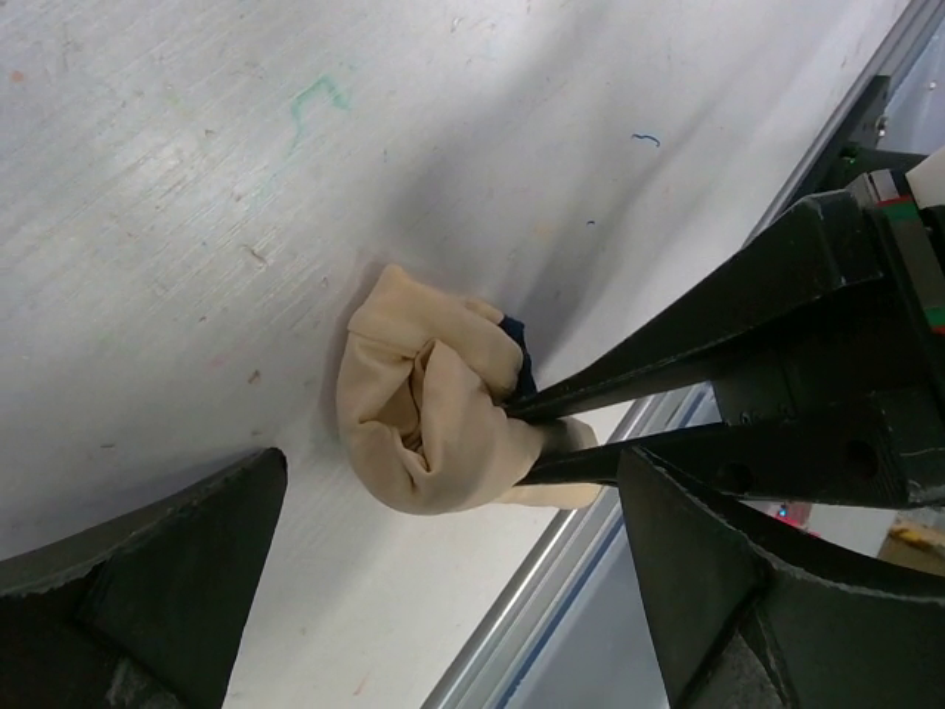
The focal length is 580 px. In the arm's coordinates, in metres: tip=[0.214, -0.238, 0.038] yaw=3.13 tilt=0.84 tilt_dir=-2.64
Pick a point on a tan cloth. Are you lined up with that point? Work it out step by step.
Tan cloth: pixel (428, 362)
Spot straight below the gripper: (435, 444)
Offset right in the image: about 0.009 m
Offset up in the image: about 0.016 m
Image right, in the arm's axes = (cos(yaw), sin(yaw)) = (cos(3.13), sin(3.13)) = (-1.000, 0.012)
Image up, in the arm's axes = (-sin(yaw), cos(yaw)) = (-0.012, -1.000)
Move = offset right * image right + offset up * image up = 0.009 * (-1.000, 0.012) + 0.016 * (-0.012, -1.000) = (-0.009, -0.016) m
Target = tip + move = (0.214, -0.238) + (-0.009, -0.016) = (0.205, -0.254) m
Distance to move = sqrt((-0.009)^2 + (-0.016)^2) = 0.018 m
Lined up (within 0.02 m)? 0.018 < 0.02, so yes
